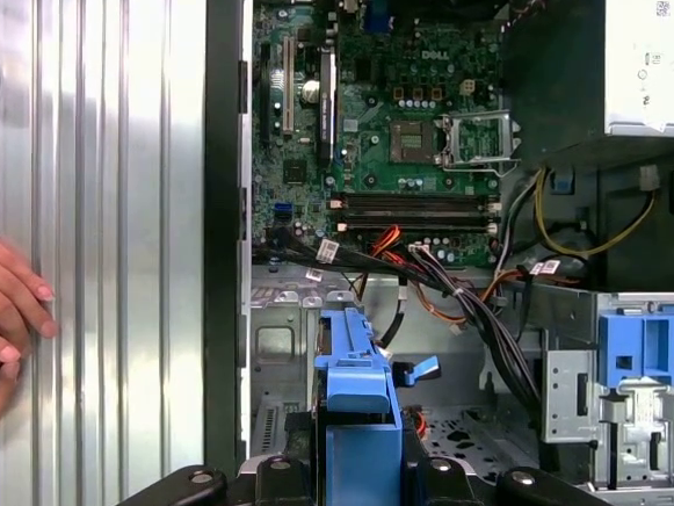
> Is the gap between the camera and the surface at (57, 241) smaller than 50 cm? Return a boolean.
true
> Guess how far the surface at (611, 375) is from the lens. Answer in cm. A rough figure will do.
30 cm
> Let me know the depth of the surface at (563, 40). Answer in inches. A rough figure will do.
14 in
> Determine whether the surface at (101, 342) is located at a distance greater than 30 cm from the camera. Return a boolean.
true
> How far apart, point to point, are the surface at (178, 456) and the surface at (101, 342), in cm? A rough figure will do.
13 cm
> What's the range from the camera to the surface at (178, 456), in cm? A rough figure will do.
43 cm
